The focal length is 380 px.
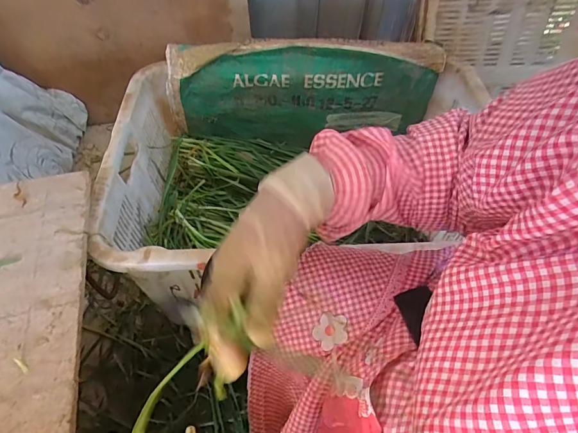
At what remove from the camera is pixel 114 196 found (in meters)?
0.592

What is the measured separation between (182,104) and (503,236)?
0.713 m

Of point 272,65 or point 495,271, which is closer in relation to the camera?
point 495,271

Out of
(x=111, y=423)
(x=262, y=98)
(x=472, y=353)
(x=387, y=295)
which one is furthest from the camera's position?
(x=262, y=98)

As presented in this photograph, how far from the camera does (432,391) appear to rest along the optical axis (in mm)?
208

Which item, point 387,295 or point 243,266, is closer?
point 243,266

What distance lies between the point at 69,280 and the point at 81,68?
82.5 centimetres

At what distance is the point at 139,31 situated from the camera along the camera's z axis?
106.0cm

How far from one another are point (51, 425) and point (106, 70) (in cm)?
95.9

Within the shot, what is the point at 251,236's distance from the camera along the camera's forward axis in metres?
0.278

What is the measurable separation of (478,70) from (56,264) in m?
0.827

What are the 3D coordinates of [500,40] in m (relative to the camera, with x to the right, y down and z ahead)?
(0.408, -0.341, 0.736)

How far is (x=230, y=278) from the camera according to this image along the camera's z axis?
27.1 centimetres

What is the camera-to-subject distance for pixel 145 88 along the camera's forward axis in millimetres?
735

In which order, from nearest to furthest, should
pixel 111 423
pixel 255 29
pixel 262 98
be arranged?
pixel 111 423 → pixel 262 98 → pixel 255 29

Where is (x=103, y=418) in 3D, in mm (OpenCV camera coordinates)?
(-342, 373, 705)

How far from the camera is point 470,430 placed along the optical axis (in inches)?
6.85

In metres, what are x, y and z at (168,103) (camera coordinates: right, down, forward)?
(-0.252, -0.237, 0.799)

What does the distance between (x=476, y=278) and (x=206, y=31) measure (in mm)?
1064

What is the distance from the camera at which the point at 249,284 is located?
27.2 centimetres

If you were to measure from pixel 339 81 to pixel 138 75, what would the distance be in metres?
0.392

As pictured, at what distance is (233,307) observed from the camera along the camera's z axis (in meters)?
0.272

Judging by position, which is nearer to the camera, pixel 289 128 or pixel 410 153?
pixel 410 153
